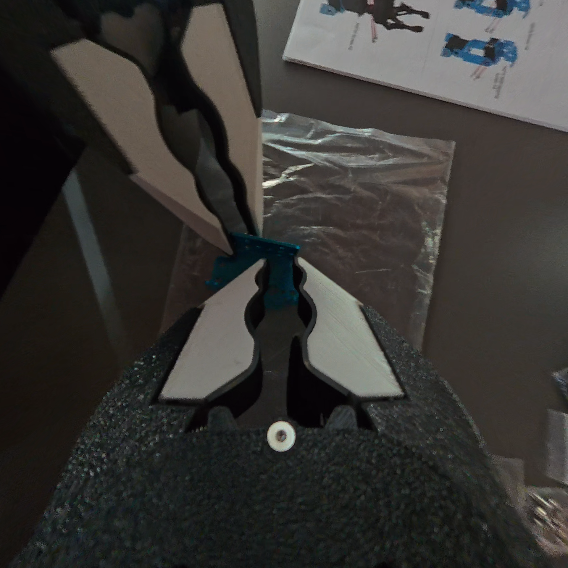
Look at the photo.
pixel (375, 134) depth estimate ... 0.171m.
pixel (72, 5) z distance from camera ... 0.079m.
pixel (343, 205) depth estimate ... 0.168m.
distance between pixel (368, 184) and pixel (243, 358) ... 0.152m.
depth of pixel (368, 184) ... 0.169m.
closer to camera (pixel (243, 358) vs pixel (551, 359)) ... Pixel (243, 358).
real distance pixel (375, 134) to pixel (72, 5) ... 0.165m.
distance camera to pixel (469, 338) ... 0.160m.
